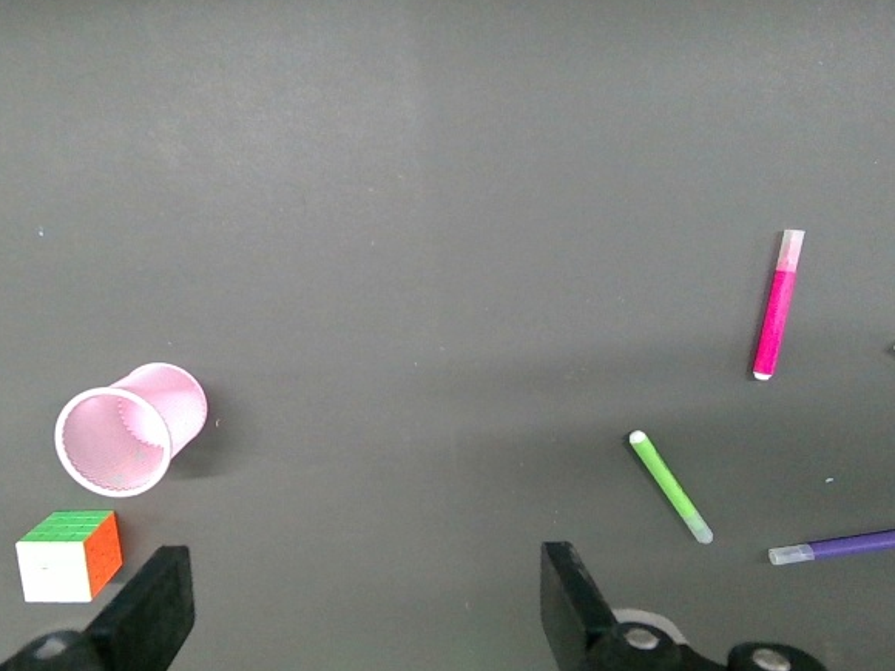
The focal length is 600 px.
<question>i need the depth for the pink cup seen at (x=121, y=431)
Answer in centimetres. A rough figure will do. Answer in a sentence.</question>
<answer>The distance from the camera to the pink cup seen at (x=121, y=431) is 54 cm.</answer>
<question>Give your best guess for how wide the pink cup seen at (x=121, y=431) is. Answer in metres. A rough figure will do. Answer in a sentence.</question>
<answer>The span of the pink cup seen at (x=121, y=431) from edge to edge is 0.08 m.</answer>
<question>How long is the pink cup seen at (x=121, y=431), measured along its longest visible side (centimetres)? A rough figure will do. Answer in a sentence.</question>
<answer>Lengthwise, the pink cup seen at (x=121, y=431) comes in at around 13 cm.</answer>
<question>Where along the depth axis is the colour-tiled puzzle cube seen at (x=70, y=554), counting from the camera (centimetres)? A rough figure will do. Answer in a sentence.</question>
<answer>The colour-tiled puzzle cube seen at (x=70, y=554) appears at a camera distance of 52 cm.</answer>
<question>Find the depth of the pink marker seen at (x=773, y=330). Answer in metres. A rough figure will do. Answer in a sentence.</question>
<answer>Along the camera's viewing axis, the pink marker seen at (x=773, y=330) is 0.52 m out.</answer>
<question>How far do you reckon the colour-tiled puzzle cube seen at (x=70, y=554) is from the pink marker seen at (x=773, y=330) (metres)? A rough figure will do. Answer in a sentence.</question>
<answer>A string stretched from the colour-tiled puzzle cube seen at (x=70, y=554) to the pink marker seen at (x=773, y=330) would measure 0.65 m.</answer>
